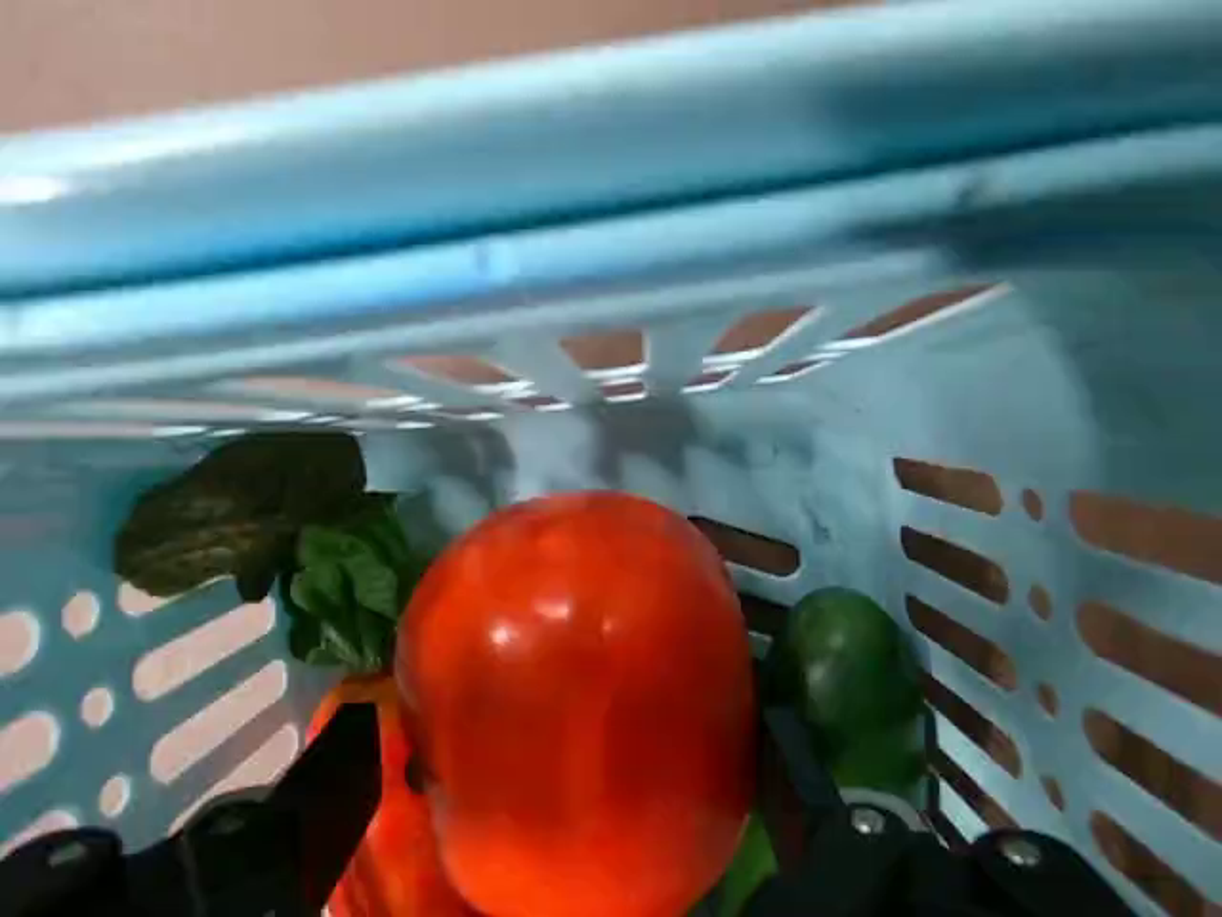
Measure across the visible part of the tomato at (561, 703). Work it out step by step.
True size ≈ 6.3 cm
Edge pixels: (403, 703), (751, 703)
Apparent size = 751 - 403 = 348 px
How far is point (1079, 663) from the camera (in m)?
0.11
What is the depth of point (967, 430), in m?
0.13
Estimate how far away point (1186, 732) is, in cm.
9.4
